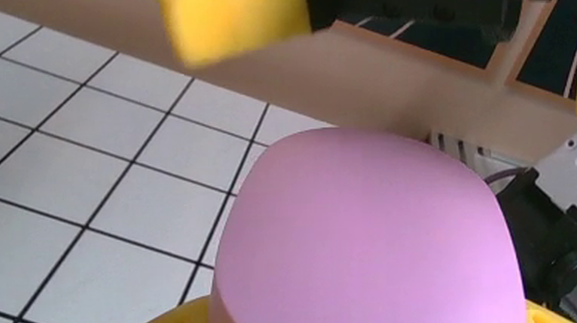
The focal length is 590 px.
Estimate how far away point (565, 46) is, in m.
0.745
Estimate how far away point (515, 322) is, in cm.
6.8
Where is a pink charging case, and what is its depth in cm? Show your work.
Pixel: (370, 307)
Edges: (211, 302), (524, 302)
Size in pixels = 524 − 211 = 313 px
Physical size ≈ 3.7 cm
Distance = focal length × physical size ÷ size in pixels = 590 × 3.7 ÷ 313 = 7.0 cm
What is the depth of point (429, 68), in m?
0.779
